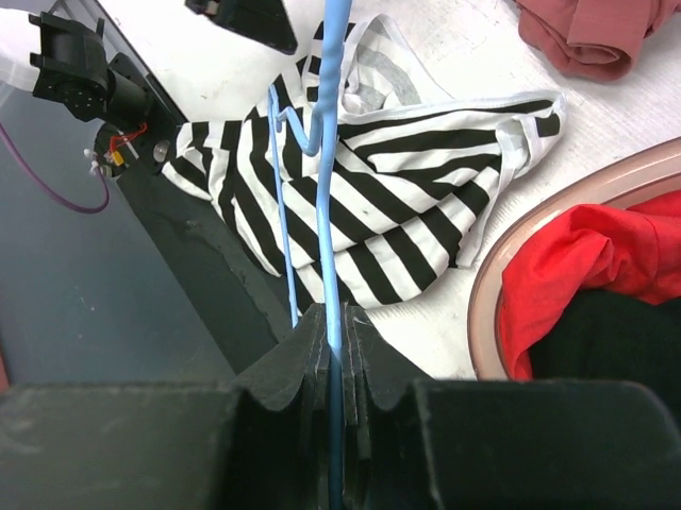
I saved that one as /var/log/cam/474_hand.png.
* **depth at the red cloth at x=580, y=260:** 26 centimeters
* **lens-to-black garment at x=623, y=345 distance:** 27 centimeters
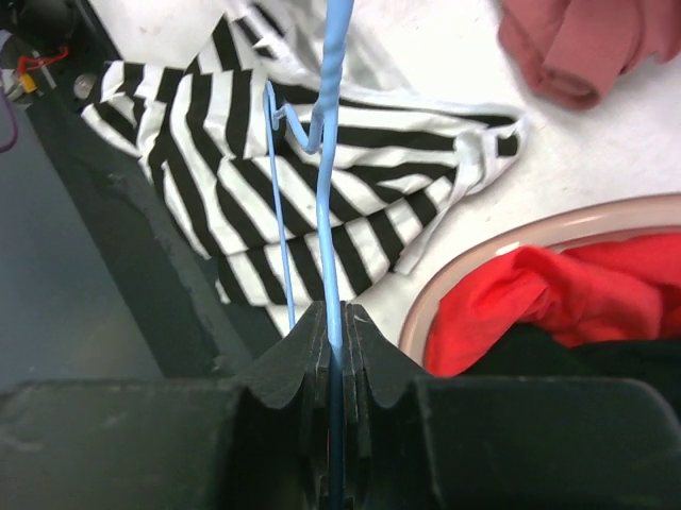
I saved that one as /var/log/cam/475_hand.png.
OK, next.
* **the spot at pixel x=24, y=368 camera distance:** 48 centimeters
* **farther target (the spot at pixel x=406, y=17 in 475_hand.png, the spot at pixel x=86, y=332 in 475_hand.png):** the spot at pixel x=86, y=332 in 475_hand.png
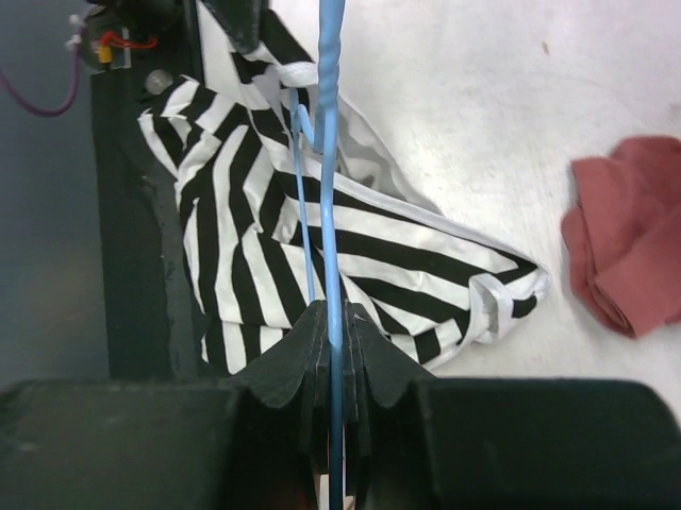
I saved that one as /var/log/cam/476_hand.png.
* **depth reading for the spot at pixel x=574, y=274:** 35 centimeters
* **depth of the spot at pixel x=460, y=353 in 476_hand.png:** 37 centimeters
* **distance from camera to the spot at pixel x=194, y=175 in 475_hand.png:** 38 centimeters
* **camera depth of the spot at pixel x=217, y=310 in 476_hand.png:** 36 centimeters
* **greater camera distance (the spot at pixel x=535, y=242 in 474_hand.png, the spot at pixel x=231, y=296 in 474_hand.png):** the spot at pixel x=231, y=296 in 474_hand.png
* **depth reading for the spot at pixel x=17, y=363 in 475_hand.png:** 48 centimeters
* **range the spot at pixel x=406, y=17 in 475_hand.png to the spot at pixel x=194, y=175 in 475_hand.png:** 25 centimeters
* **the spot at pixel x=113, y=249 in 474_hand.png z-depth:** 57 centimeters
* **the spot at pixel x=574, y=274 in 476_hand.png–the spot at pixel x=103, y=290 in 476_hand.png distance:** 45 centimeters
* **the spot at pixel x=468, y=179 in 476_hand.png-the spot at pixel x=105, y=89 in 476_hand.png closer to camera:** the spot at pixel x=468, y=179 in 476_hand.png
